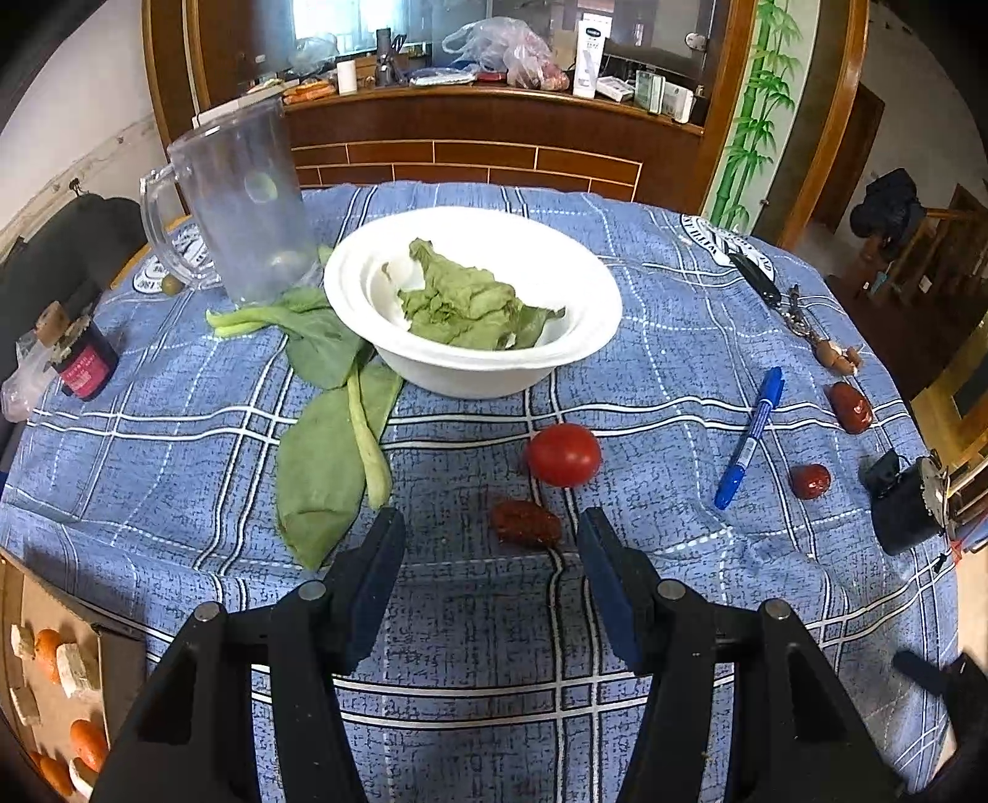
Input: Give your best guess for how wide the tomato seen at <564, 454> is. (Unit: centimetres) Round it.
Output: It measures about 4 centimetres.
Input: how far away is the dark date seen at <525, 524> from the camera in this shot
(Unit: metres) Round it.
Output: The dark date seen at <525, 524> sits about 0.15 metres away.
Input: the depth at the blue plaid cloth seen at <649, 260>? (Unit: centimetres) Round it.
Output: 29 centimetres.
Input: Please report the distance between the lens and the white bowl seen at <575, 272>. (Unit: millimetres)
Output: Around 207 millimetres.
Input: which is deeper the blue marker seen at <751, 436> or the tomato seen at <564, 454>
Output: The more distant is the blue marker.
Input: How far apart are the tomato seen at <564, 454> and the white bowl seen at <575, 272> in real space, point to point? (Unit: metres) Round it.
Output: Roughly 0.11 metres in a straight line.
